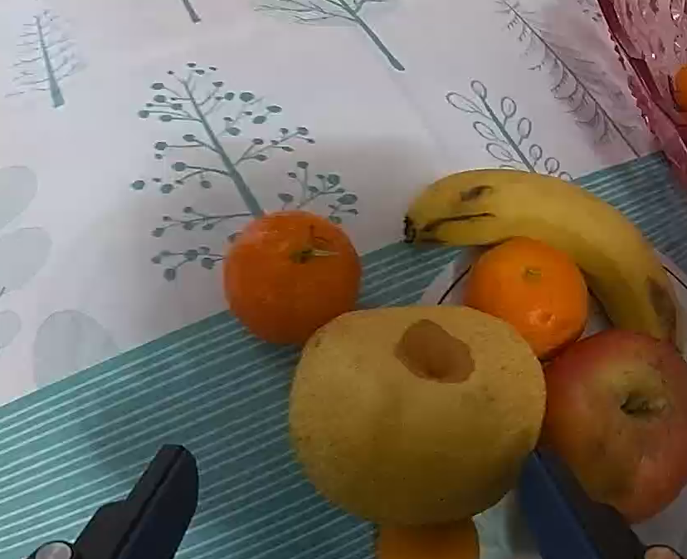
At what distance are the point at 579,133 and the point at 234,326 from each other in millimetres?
205

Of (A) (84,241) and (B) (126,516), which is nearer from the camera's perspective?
(B) (126,516)

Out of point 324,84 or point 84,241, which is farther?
point 324,84

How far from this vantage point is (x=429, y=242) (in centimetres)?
19.1

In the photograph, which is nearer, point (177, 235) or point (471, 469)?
point (471, 469)

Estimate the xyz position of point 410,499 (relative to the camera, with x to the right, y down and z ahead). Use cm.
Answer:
(1.6, 5.4, 11.7)

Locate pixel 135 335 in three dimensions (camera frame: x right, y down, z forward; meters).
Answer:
(-0.075, 0.019, 0.173)

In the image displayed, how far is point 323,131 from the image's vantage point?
8.69 inches

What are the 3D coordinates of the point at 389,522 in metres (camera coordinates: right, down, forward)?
(0.012, 0.065, 0.125)

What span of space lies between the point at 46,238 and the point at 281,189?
10.0 centimetres

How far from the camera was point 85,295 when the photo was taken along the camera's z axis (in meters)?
0.176

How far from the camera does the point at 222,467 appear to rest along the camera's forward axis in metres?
0.159

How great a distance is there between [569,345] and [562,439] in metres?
0.033

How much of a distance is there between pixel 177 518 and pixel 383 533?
6.7cm

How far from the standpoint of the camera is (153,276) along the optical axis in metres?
0.183

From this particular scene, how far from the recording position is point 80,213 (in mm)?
189

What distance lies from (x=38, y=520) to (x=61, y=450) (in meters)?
0.028

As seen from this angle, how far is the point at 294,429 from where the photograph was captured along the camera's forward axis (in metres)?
0.127

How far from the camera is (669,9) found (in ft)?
0.869

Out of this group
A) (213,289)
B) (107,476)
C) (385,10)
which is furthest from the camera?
(385,10)

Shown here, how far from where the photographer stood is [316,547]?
0.501 ft

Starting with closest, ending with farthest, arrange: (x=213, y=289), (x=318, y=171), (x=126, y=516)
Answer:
(x=126, y=516), (x=213, y=289), (x=318, y=171)

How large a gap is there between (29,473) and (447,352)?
148 mm
